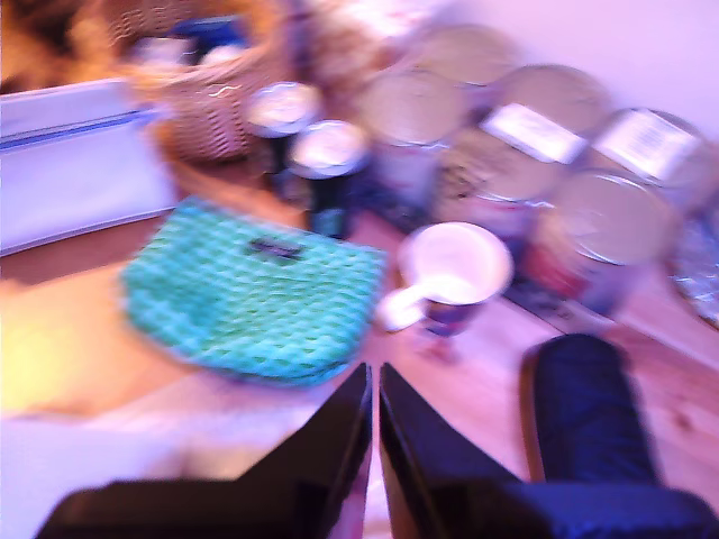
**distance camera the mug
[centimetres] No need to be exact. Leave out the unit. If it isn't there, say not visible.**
43

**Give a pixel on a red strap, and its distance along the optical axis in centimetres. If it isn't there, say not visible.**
not visible

